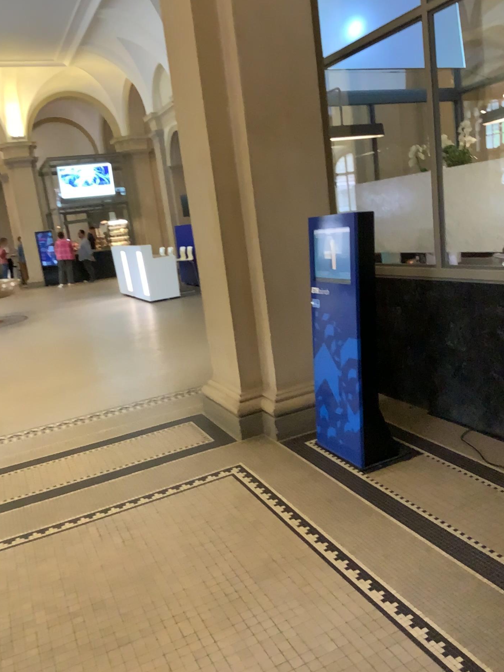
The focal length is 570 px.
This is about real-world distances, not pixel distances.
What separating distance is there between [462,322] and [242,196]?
1.56 meters

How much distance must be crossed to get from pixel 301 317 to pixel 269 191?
0.84 meters

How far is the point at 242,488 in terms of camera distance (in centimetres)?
314

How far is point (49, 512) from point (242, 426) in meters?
1.33

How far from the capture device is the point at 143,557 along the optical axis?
259 centimetres

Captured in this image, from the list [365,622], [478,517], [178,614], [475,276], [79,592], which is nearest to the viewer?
[365,622]

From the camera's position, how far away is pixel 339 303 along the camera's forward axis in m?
3.15

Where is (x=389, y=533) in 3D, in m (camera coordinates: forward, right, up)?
(2.54, 0.61, -0.88)

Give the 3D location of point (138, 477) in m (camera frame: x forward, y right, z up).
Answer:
(3.44, -0.68, -0.85)

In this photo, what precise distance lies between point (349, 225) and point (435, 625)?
6.29 feet

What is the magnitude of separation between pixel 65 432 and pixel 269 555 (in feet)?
7.89

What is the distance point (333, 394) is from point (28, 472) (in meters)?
2.03

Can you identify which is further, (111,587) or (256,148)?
(256,148)

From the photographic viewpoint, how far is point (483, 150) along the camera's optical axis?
366 centimetres

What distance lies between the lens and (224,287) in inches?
149

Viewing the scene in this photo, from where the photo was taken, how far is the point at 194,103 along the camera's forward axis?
369 cm

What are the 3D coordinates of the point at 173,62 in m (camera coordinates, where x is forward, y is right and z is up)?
(3.71, -0.51, 1.77)

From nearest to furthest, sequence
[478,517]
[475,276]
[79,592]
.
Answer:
1. [79,592]
2. [478,517]
3. [475,276]

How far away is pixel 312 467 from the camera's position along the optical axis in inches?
130

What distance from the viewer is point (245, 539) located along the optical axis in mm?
2639

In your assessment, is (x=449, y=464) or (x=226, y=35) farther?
(x=226, y=35)

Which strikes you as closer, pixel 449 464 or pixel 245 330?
pixel 449 464

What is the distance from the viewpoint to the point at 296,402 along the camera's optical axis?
3884 mm
